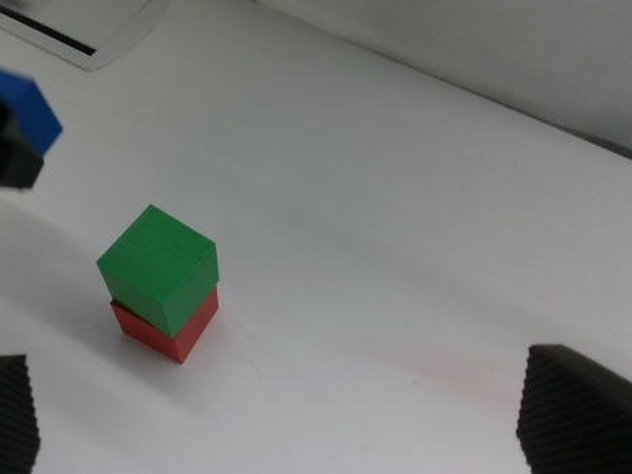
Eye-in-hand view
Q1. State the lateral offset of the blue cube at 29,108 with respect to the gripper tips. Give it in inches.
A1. 5.4 in left

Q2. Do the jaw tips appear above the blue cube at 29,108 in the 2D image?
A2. no

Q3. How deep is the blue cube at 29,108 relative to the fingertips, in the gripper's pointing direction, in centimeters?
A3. 24.9 cm

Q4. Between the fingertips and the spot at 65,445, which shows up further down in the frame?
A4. the spot at 65,445

